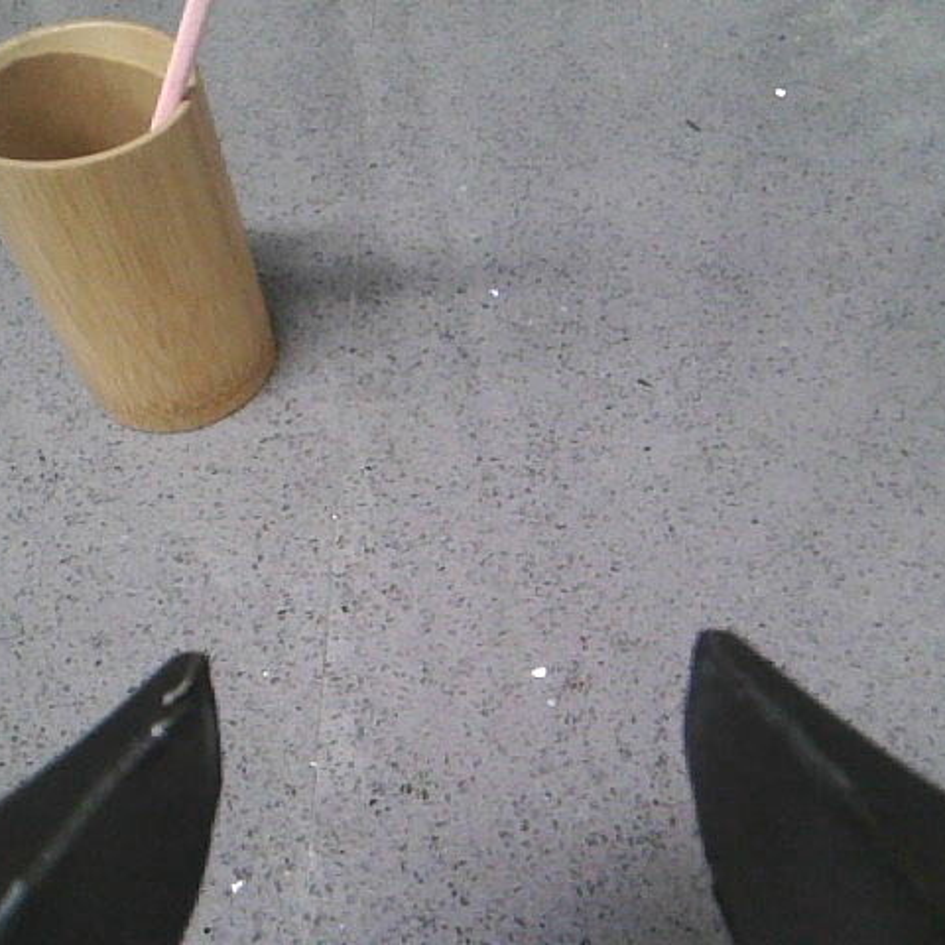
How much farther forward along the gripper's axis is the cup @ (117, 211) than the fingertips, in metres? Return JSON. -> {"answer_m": 0.204}
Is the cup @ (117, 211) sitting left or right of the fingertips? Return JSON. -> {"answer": "left"}
